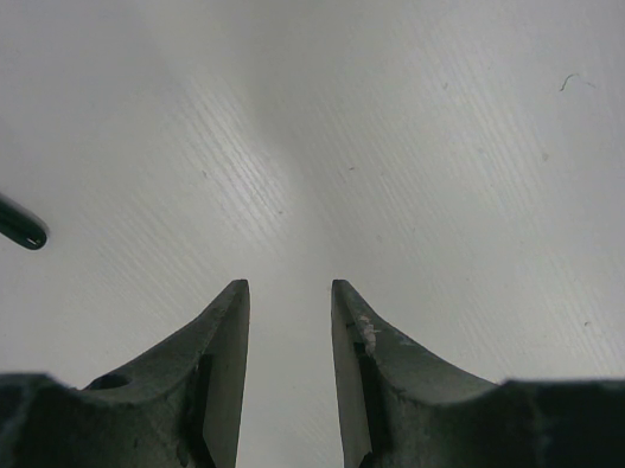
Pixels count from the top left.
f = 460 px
Prompt: Work out how far the point at 242,81 is from the camera's viewpoint.
A: 32.4 cm
B: 15.6 cm
C: 22.5 cm
D: 10.8 cm
Response: C: 22.5 cm

Prompt: Of the point at 89,122 and the point at 429,274, which is a longer way from the camera?
A: the point at 89,122
B: the point at 429,274
Response: B: the point at 429,274

Prompt: what is distance of the point at 53,222 to the camera
A: 13.9 cm
B: 25.1 cm
Response: B: 25.1 cm

Prompt: Tell me if the point at 335,115 is beyond 10 cm from the camera.
A: No
B: Yes
Response: B: Yes

Prompt: The point at 206,43 is how far from the camera?
A: 21.6 cm
B: 10.1 cm
Response: A: 21.6 cm

Prompt: I'd like the distance from the camera to the point at 85,160.
A: 23.7 cm
B: 111.3 cm
C: 51.4 cm
D: 240.9 cm
Response: A: 23.7 cm

Prompt: How far are the point at 429,274 and the point at 242,81 from each other?
A: 15.5 cm
B: 3.7 cm
C: 7.6 cm
Response: A: 15.5 cm

